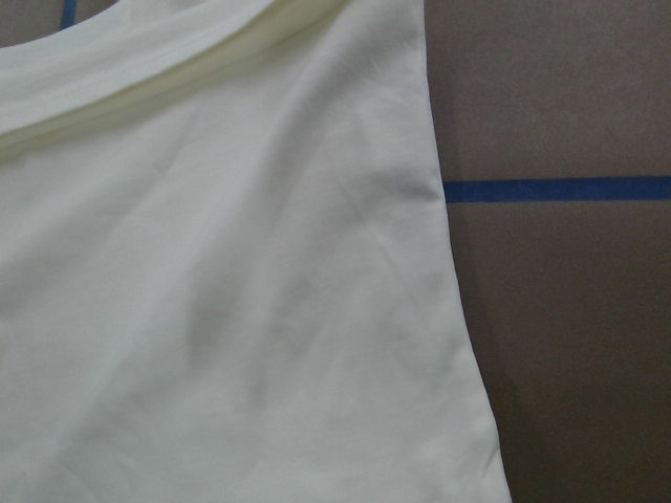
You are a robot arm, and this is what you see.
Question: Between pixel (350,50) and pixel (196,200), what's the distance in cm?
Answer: 10.8 centimeters

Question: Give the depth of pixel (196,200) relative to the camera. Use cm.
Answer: 24.9 centimeters

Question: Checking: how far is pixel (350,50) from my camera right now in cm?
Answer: 23.9 centimeters

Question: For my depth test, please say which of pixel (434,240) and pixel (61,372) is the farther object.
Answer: pixel (61,372)

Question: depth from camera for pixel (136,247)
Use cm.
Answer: 25.5 centimeters

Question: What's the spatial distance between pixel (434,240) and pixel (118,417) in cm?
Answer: 17.5 centimeters

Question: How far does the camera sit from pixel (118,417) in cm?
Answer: 23.8 centimeters

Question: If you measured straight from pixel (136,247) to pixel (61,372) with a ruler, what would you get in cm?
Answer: 7.6 centimeters

